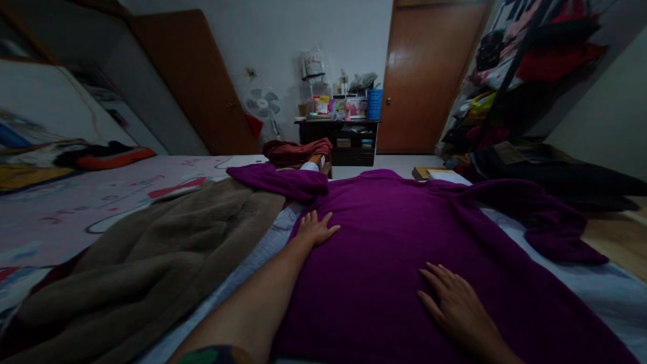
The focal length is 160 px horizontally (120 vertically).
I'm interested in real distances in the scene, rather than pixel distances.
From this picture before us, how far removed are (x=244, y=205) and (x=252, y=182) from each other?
114 millimetres

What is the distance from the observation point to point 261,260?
1.163 ft

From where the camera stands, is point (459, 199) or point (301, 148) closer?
point (459, 199)

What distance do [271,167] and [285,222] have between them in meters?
0.250

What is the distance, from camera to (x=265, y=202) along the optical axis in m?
0.442

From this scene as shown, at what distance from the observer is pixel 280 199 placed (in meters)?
0.460

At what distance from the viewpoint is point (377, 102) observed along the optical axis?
59.42 inches

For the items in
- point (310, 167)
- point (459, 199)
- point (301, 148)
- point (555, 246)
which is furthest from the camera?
point (301, 148)

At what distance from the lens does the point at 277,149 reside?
87.3cm

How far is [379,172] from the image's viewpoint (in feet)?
2.561

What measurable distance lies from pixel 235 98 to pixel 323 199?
2.418 metres

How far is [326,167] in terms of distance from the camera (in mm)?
1152

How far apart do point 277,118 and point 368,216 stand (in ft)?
6.935

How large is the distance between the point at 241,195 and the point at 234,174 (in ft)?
0.457

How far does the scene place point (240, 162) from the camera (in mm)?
1244

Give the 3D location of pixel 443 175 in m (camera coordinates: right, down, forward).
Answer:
(0.544, -0.040, 0.686)

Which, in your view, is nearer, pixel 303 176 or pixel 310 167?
pixel 303 176

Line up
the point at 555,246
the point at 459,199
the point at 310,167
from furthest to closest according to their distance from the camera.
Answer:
the point at 310,167 > the point at 459,199 > the point at 555,246

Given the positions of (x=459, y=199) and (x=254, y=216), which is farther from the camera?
(x=459, y=199)

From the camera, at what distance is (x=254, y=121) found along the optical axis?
7.601ft

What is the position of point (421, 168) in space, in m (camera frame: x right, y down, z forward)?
(0.785, -0.142, 1.234)

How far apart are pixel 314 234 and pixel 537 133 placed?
7.500ft

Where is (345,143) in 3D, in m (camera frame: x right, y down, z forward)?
(0.269, -0.598, 1.898)
